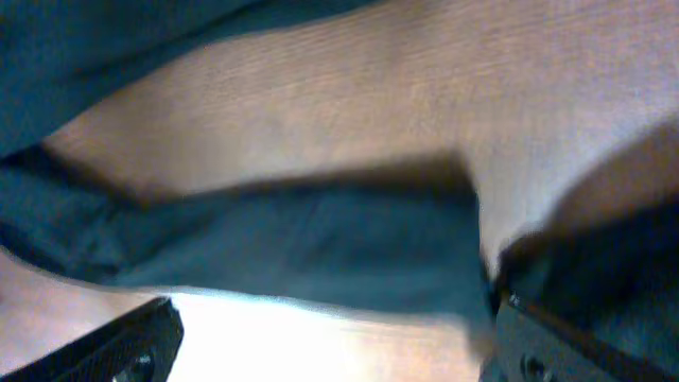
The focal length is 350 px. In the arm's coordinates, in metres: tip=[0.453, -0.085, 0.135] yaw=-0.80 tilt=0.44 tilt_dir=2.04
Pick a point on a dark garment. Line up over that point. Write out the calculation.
Dark garment: at (368, 248)
Spot straight below the gripper: (425, 190)
Offset right in the picture: about -0.029 m
Offset up in the picture: about -0.037 m
Picture right, in the arm's axes = (cos(yaw), sin(yaw)) = (cos(-0.80), sin(-0.80)) = (0.697, -0.717)
Picture up, in the arm's axes = (-sin(yaw), cos(yaw)) = (0.717, 0.697)
Move = offset right * picture right + offset up * picture up = -0.029 * (0.697, -0.717) + (-0.037) * (0.717, 0.697) = (-0.047, -0.005) m
Goal = tip + move = (0.453, -0.085) + (-0.047, -0.005) = (0.406, -0.090) m
Distance to move = sqrt((-0.047)^2 + (-0.005)^2) = 0.047 m
Lined up before moving (within 0.02 m)? 0.047 >= 0.02, so no
